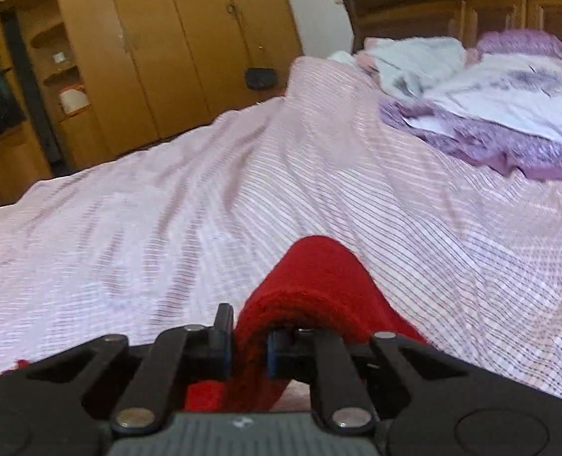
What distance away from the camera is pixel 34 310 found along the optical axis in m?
0.461

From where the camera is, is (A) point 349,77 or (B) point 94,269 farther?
(A) point 349,77

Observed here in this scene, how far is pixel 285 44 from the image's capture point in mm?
2545

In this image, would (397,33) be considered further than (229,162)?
Yes

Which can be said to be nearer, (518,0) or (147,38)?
(518,0)

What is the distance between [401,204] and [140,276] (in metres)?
0.343

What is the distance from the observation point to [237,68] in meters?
2.521

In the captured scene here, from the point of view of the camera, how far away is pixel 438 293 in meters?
0.306

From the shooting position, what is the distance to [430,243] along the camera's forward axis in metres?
0.360

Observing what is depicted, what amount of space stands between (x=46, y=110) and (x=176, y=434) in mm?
3483

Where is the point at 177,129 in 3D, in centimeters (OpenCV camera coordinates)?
(-74.6, -72.4, 255.6)

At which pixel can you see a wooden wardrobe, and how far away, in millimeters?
(164,31), 2278 millimeters

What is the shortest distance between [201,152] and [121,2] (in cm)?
201.2

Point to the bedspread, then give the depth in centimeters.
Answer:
[140, 224], 60.4 centimeters

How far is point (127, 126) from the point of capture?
2.473m

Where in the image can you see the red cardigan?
(309, 284)

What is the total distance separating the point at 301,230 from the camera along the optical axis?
46.0 centimetres

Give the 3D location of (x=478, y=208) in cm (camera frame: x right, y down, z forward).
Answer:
(23.2, -2.3, 38.8)

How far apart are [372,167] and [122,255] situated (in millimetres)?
393

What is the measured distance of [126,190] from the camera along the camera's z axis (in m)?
0.862
